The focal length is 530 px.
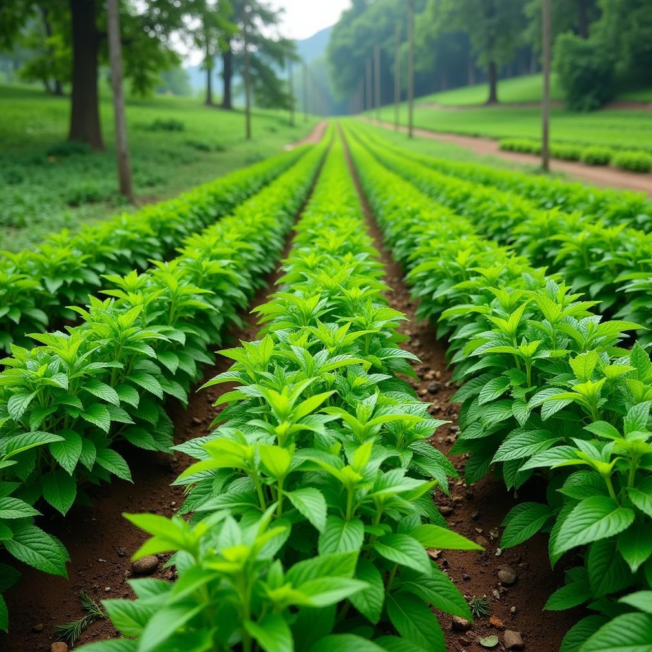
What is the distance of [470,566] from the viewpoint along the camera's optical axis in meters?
3.07

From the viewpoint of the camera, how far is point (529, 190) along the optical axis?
1071 centimetres

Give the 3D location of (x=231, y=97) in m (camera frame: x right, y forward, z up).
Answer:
(-9.52, 53.53, 23.01)

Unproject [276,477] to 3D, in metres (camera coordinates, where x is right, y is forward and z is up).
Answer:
(-0.19, 2.05, -0.58)

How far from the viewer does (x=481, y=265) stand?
4974 mm

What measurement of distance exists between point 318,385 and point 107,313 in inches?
65.9

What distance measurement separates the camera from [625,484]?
2.21 metres

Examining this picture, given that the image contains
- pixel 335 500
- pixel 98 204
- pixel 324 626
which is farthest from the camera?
pixel 98 204

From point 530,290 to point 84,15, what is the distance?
20989 millimetres

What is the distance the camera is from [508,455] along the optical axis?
8.85ft

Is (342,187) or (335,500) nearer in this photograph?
(335,500)

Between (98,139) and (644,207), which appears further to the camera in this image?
(98,139)

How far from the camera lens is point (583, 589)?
2.41 meters

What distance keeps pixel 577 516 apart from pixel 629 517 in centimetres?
18

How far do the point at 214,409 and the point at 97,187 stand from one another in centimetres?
1108

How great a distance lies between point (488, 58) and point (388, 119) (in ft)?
69.7

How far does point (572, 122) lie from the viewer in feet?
112

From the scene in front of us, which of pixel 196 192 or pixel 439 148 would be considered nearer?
pixel 196 192

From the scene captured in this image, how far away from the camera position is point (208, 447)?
2.10 m

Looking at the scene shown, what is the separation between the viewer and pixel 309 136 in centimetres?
4715

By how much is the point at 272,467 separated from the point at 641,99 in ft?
147

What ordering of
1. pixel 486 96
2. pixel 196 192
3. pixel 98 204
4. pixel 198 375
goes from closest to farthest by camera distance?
pixel 198 375 < pixel 196 192 < pixel 98 204 < pixel 486 96

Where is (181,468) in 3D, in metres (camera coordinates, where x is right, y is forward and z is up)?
(-1.10, 4.03, -1.08)
